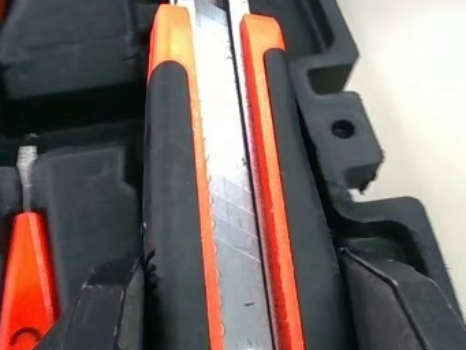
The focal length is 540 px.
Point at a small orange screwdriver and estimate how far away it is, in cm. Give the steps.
Pixel: (29, 306)
Opposite edges: (3, 291), (56, 298)
Span in pixels = √((56 - 3)² + (298 - 291)²) = 53 px
Physical span ≈ 1.1 cm
Depth = focal length · physical span / span in pixels = 540 · 1.1 / 53 = 11.2 cm
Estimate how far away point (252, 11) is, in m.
0.137
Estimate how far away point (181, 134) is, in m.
0.099
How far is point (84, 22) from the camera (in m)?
0.136
